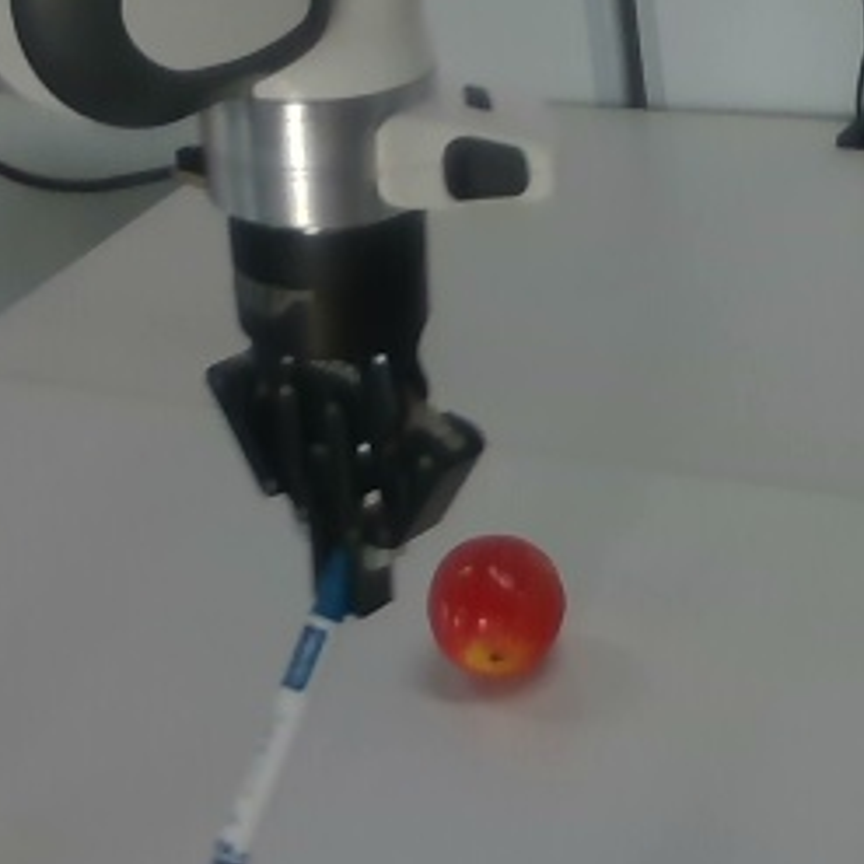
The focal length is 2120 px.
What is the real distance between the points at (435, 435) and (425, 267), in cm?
6.4
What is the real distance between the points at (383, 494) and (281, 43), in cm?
22.2
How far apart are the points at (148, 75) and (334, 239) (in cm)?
13.0
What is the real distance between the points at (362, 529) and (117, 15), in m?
0.259
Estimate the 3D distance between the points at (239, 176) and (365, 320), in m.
0.070
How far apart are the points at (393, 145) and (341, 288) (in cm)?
5.9
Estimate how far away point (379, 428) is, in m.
0.816
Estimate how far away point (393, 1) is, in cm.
73.4
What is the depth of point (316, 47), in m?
0.723
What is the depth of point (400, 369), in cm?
80.5
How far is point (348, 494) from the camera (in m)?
0.838
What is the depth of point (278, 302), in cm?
78.2
